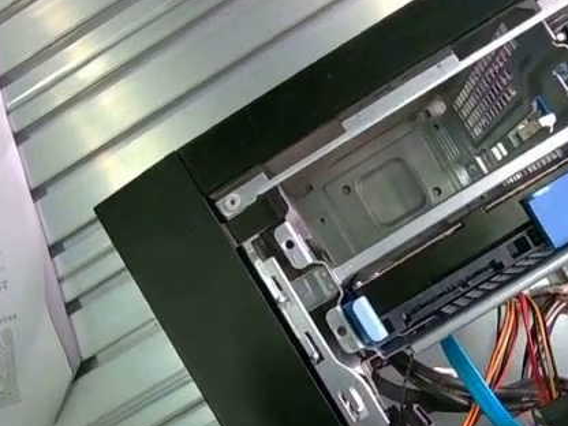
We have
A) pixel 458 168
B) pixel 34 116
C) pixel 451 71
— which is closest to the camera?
pixel 451 71

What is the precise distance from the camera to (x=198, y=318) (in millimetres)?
184

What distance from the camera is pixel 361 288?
0.20 meters

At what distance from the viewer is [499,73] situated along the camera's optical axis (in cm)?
24.9

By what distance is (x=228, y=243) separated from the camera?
185 millimetres

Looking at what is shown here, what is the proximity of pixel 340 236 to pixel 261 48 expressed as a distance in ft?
0.45

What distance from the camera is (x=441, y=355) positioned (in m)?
0.33

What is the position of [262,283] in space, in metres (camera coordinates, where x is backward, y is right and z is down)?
(-0.187, -0.007, 0.025)

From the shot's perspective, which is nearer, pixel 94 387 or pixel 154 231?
pixel 154 231

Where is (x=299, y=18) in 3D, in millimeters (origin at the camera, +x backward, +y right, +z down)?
(-374, 11, -129)

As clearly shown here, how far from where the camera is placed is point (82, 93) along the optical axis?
1.285ft

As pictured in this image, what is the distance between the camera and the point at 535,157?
0.19 meters

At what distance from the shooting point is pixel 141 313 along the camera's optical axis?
1.218ft

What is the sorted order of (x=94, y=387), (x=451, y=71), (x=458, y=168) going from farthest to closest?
(x=94, y=387) → (x=458, y=168) → (x=451, y=71)

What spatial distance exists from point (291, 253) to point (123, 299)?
0.21 metres

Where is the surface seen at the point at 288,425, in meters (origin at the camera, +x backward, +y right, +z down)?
(-0.176, 0.002, 0.071)

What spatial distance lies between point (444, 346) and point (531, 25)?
0.14 m

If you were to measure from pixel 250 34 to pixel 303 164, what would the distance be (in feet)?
0.71

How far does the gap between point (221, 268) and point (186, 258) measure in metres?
0.01

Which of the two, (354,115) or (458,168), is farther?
(458,168)

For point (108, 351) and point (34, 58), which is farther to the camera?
point (34, 58)

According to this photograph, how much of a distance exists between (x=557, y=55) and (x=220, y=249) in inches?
5.58

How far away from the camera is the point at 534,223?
0.19 metres
